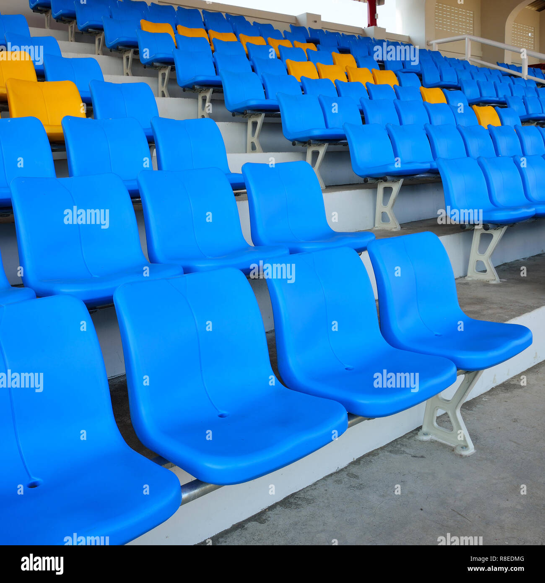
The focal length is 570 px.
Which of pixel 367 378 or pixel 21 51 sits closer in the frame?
pixel 367 378

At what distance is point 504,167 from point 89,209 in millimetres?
2156

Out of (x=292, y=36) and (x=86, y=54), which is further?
(x=292, y=36)

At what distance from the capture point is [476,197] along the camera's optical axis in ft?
8.80

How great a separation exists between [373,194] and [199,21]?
3.57 meters

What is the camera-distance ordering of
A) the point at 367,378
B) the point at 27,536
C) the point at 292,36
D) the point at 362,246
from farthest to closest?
the point at 292,36 → the point at 362,246 → the point at 367,378 → the point at 27,536

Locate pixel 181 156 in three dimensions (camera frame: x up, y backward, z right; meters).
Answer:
(0.55, -2.31, -0.37)

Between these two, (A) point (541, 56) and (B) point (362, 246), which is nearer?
(B) point (362, 246)

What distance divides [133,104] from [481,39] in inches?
219

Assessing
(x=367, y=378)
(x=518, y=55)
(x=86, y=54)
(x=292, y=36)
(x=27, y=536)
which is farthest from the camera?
(x=518, y=55)

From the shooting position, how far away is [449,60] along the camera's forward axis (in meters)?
6.98

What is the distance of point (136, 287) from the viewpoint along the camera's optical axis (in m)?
1.08

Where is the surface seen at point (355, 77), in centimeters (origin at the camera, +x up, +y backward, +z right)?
(173, -458, 67)

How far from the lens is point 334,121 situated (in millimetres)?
3232

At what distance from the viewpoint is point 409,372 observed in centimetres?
131

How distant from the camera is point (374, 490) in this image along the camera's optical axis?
54.3 inches

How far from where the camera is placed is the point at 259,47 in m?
4.63

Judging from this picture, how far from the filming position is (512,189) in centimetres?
288

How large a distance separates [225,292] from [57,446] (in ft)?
1.49

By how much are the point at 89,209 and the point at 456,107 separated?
11.6 ft

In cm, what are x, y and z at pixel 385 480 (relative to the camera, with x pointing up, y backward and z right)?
(-48, -142, 28)

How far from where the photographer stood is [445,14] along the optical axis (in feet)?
34.5
